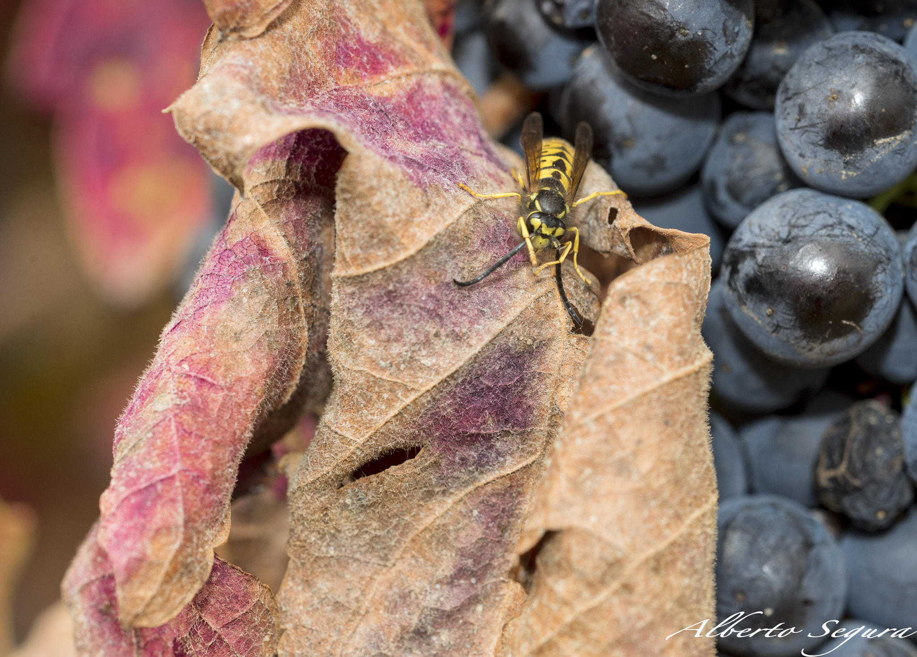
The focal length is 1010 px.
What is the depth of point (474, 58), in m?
0.098
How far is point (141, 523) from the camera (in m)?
0.063
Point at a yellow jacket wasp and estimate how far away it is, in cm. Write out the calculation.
Position in the image: (546, 200)
Edges: (539, 113), (574, 322)
Size in pixels = √((574 - 539)² + (322 - 113)²) = 212 px
Real size ≈ 1.6 cm
Distance = focal length × real size / size in pixels = 1010 × 1.6 / 212 = 7.6 cm
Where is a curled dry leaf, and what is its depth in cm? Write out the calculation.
Position in the image: (224, 380)
Edges: (125, 622), (323, 134)
Size in pixels = √((323 - 125)² + (622 - 134)²) = 527 px
Real size ≈ 3.5 cm
Distance = focal length × real size / size in pixels = 1010 × 3.5 / 527 = 6.7 cm
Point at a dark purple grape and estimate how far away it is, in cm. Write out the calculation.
Position in the image: (812, 277)
Edges: (721, 275), (902, 282)
Size in pixels = √((902 - 721)² + (282 - 275)²) = 181 px
Real size ≈ 1.4 cm
Distance = focal length × real size / size in pixels = 1010 × 1.4 / 181 = 7.8 cm
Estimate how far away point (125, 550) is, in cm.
6.2
